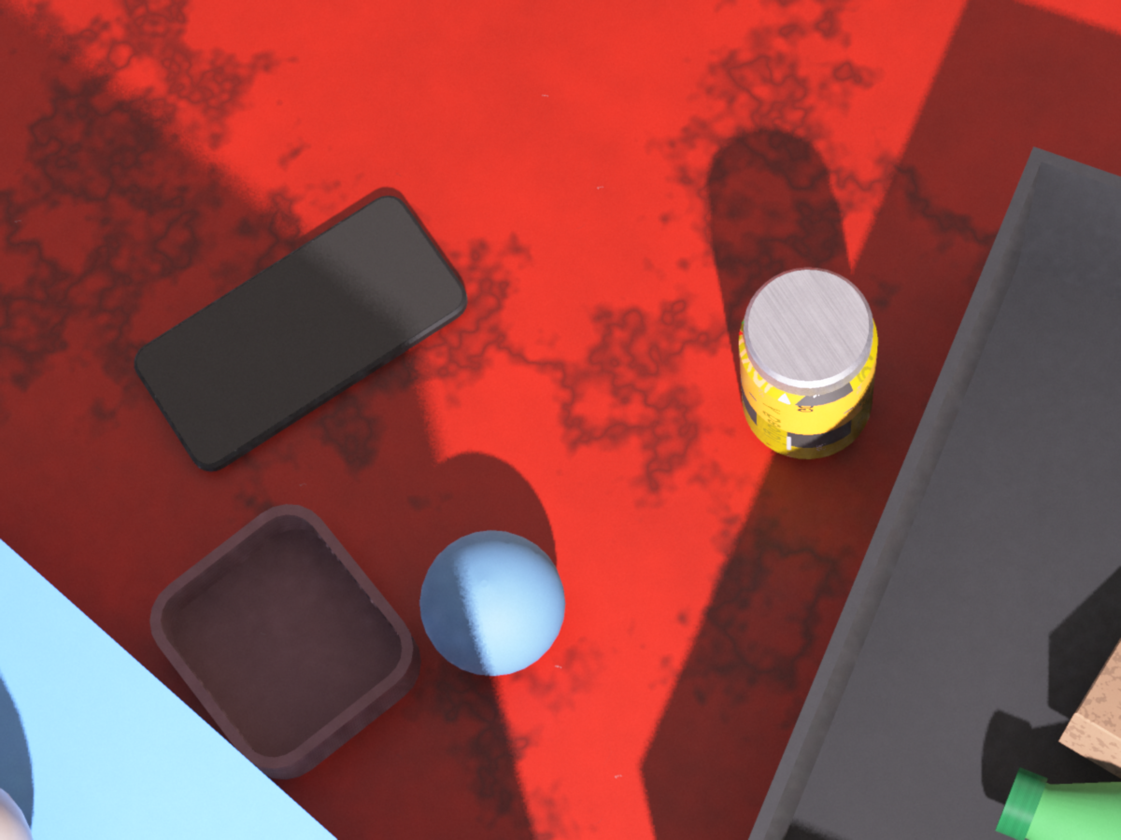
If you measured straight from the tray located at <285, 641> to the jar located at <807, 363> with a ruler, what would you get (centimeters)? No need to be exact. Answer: 28 centimetres
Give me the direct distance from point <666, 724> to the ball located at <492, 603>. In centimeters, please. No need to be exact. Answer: 11 centimetres
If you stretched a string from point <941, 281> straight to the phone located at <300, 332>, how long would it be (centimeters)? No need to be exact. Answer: 31 centimetres
